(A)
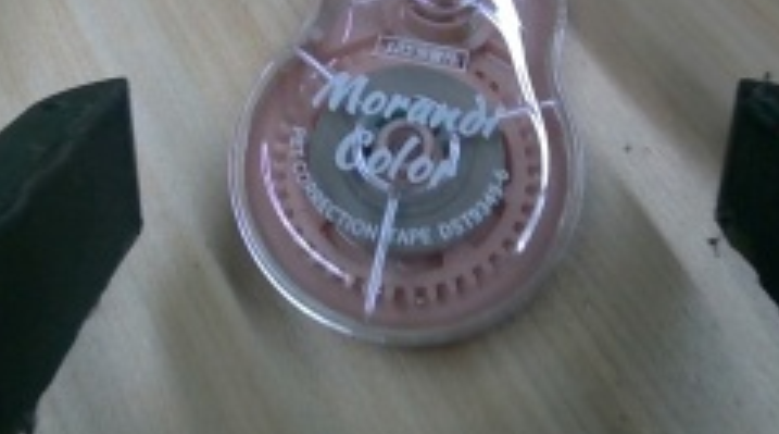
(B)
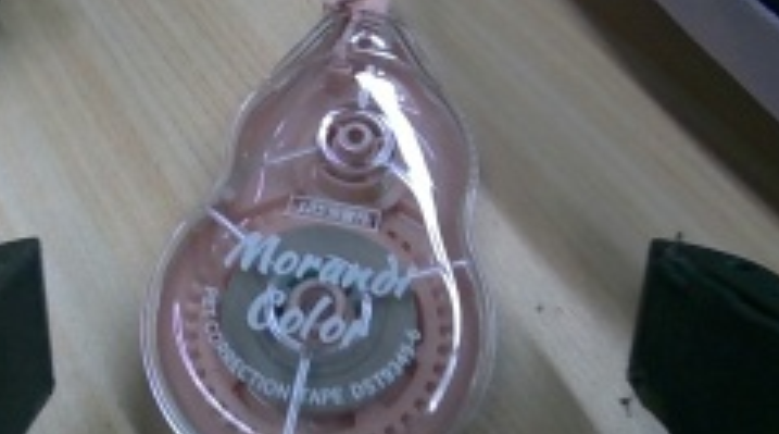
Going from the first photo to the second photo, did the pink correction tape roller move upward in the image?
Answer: no
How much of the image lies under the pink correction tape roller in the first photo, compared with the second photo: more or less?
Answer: more
